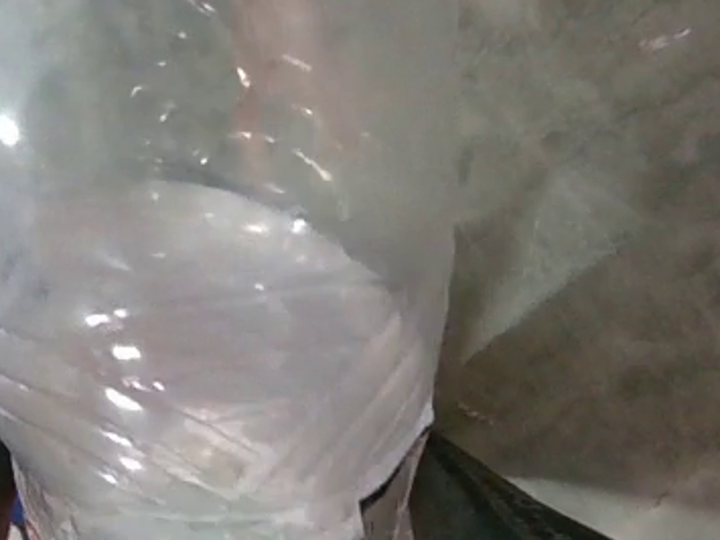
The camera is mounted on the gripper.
Prompt: Could you estimate how far the spot at pixel (457, 204) is from the camera, in cm? Tell me briefly.
Response: The spot at pixel (457, 204) lies at roughly 12.1 centimeters from the camera.

Prompt: Could you estimate how far the spot at pixel (134, 204) is from the camera, in cm? Tell me briefly.
Response: The spot at pixel (134, 204) lies at roughly 9.6 centimeters from the camera.

Prompt: Could you estimate how far the spot at pixel (443, 453) is from the camera, in cm? Tell me briefly.
Response: The spot at pixel (443, 453) lies at roughly 12.7 centimeters from the camera.

Prompt: Could you estimate how far the spot at pixel (418, 137) is from the camera, in cm? Tell me briefly.
Response: The spot at pixel (418, 137) lies at roughly 11.7 centimeters from the camera.

Prompt: Could you estimate how far the spot at pixel (485, 323) is from the camera, in cm? Tell me briefly.
Response: The spot at pixel (485, 323) lies at roughly 13.0 centimeters from the camera.

